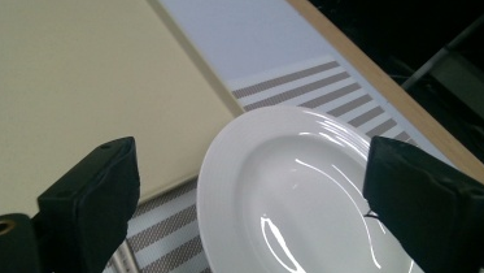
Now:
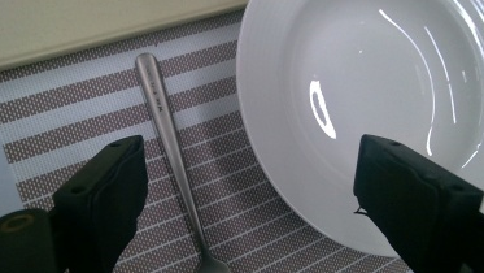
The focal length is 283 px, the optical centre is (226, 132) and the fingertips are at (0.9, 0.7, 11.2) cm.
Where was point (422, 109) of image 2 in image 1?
[357, 228]
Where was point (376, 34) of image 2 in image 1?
[301, 174]
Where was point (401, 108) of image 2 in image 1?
[341, 230]
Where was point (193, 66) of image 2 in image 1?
[160, 236]
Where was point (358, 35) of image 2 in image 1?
[288, 178]
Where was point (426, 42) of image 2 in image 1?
[337, 174]
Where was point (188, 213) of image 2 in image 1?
out of view
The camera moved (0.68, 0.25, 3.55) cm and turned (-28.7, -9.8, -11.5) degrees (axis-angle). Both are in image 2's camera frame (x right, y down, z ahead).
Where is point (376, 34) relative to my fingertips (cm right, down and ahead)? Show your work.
In image 1: (301, 174)
Lens distortion: small, but there's too little parallax to triangulate reliably
Estimated depth ≈ 20.5 cm
Right of the camera = (x − centre x) × depth ÷ focal length = (376 − 226) × 20.5 ÷ 283 = 10.9 cm
Down from the camera = (y − centre y) × depth ÷ focal length = (34 − 132) × 20.5 ÷ 283 = -7.1 cm
From the fingertips = (right, down, depth) − fingertips = (10.9, -7.1, 20.5) − (0.9, 0.7, 11.2) = (10.0, -7.8, 9.3) cm
Would closing now pinch that exact spot? no
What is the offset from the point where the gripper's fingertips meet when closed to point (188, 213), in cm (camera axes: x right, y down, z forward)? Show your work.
In image 1: out of view, so can't triangulate
Estimated depth ≈ 17.4 cm
Right of the camera = (x − centre x) × depth ÷ focal length = (188 − 226) × 17.4 ÷ 283 = -2.3 cm
Down from the camera = (y − centre y) × depth ÷ focal length = (213 − 132) × 17.4 ÷ 283 = 5.0 cm
From the fingertips = (right, down, depth) − fingertips = (-2.3, 5.0, 17.4) − (0.9, 0.7, 11.2) = (-3.2, 4.3, 6.2) cm
Would closing now pinch that exact spot? no
